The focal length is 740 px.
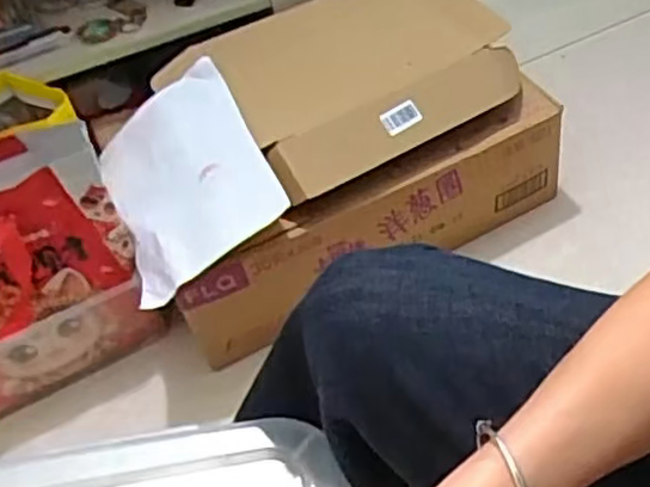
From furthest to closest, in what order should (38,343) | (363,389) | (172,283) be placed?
1. (38,343)
2. (172,283)
3. (363,389)

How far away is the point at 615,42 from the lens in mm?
1410

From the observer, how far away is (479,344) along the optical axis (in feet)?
1.368

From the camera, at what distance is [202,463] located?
0.591 metres

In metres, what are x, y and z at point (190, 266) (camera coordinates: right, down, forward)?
(-0.138, 0.023, 0.896)

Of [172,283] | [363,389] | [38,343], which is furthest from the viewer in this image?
[38,343]

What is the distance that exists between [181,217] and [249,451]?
1.310 feet

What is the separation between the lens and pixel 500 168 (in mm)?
1009

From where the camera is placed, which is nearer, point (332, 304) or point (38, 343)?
point (332, 304)

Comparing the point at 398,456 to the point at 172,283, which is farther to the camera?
the point at 172,283

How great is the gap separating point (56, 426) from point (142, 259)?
239 mm

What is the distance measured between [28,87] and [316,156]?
36.3cm

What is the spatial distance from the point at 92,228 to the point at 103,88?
0.372 m

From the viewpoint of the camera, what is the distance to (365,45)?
1006mm

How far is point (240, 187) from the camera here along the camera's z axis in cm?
90.8

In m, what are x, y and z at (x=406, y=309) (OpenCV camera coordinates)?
(0.050, 0.038, 0.433)

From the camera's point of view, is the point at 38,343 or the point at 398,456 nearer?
the point at 398,456

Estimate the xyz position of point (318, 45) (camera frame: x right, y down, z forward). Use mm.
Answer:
(-2, -264, 1001)

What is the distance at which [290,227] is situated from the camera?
2.994 feet

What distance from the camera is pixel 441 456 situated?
0.434m

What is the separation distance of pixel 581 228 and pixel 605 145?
0.354 m

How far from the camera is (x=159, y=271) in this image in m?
0.918

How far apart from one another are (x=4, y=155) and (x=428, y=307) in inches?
24.81
